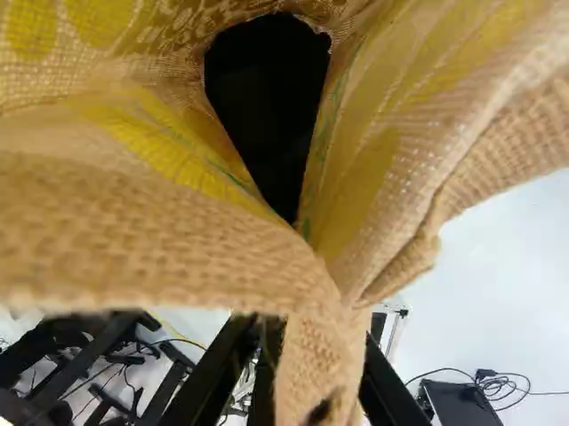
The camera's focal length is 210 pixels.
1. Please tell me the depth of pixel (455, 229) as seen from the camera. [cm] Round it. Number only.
109
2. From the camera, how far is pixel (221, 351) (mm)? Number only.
102
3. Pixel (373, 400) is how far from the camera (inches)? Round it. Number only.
4
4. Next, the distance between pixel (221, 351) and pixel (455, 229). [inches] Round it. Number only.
52
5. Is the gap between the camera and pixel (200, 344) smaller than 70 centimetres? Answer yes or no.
No.
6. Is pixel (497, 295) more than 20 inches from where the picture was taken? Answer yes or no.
Yes.
